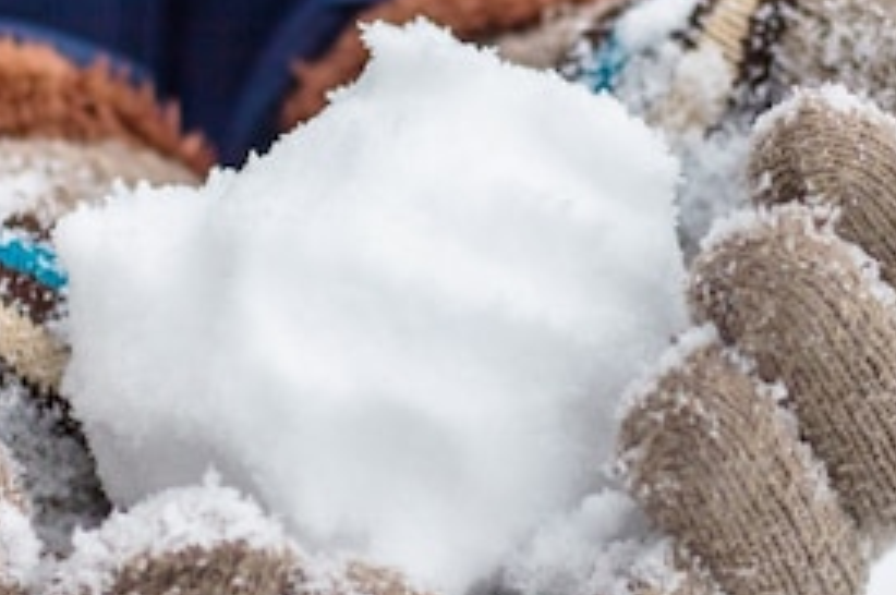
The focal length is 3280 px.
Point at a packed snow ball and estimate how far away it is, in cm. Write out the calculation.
Pixel: (390, 312)
Edge pixels: (76, 410), (672, 220)
Apparent size = √((672 − 76)² + (410 − 220)²) = 626 px
Real size ≈ 12.3 cm
Depth = focal length × real size / apparent size = 3280 × 12.3 / 626 = 64.4 cm
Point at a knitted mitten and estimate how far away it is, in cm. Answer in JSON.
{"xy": [27, 537], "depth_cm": 58.7}
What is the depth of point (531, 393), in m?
0.650
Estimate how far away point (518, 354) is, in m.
0.650
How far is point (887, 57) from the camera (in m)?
0.648
